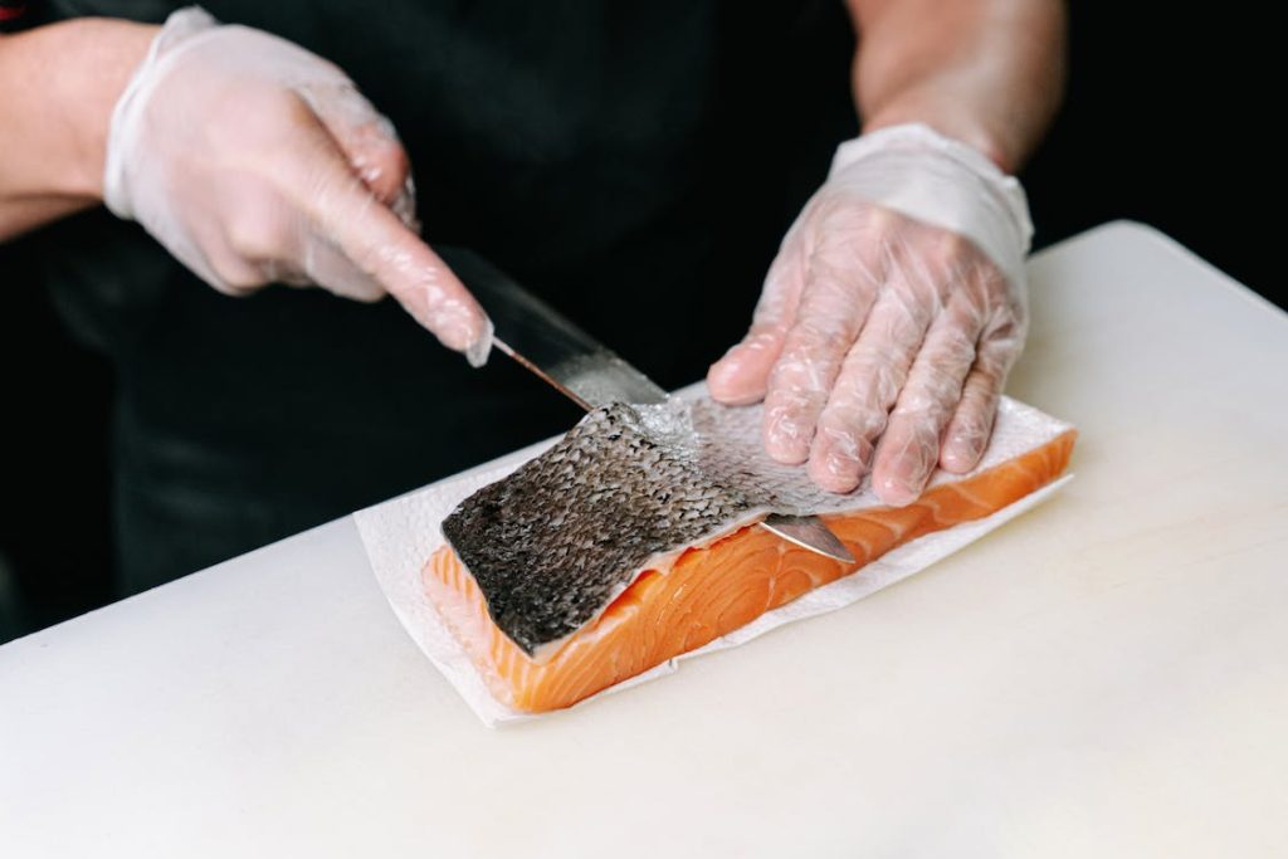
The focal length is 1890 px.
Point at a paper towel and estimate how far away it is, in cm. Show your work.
Pixel: (425, 513)
Edge pixels: (384, 590), (1069, 477)
Span in the image = √((1069 − 384)² + (590 − 477)²) = 694 px
Physical span ≈ 24.3 cm
Depth = focal length × physical span / span in the image = 1890 × 24.3 / 694 = 66.2 cm
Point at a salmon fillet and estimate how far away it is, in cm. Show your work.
Pixel: (710, 590)
Edge pixels: (473, 662), (1065, 467)
Span in the image = √((1065 − 473)² + (662 − 467)²) = 623 px
Physical span ≈ 20.7 cm
Depth = focal length × physical span / span in the image = 1890 × 20.7 / 623 = 62.8 cm
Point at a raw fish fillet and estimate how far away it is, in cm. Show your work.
Pixel: (658, 545)
Edge pixels: (432, 601), (1071, 447)
Span in the image = √((1071 − 432)² + (601 − 447)²) = 657 px
Physical span ≈ 21.8 cm
Depth = focal length × physical span / span in the image = 1890 × 21.8 / 657 = 62.7 cm
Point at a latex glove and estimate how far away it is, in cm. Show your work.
Pixel: (274, 177)
Edge pixels: (136, 73), (491, 332)
Span in the image = √((491 − 136)² + (332 − 73)²) = 439 px
Physical span ≈ 16.3 cm
Depth = focal length × physical span / span in the image = 1890 × 16.3 / 439 = 70.2 cm
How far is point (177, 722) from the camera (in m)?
0.612
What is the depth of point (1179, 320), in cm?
78.6
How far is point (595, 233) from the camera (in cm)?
81.6
